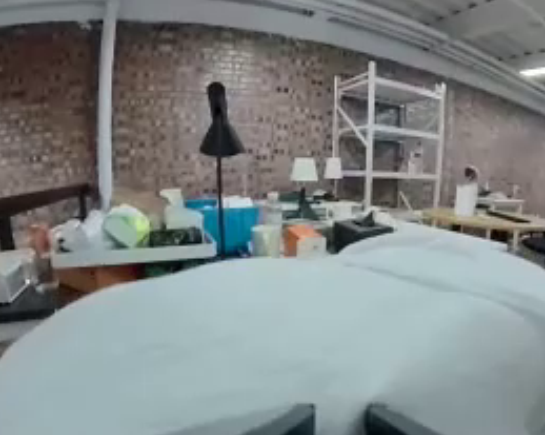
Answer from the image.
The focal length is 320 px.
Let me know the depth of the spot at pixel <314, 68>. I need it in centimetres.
309.6 cm
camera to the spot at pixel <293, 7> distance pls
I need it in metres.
2.909 m
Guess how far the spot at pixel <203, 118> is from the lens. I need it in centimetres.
284.2 cm
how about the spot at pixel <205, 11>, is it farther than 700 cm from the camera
no
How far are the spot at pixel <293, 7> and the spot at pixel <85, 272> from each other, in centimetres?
316.4 cm
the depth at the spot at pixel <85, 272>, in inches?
28.7 in
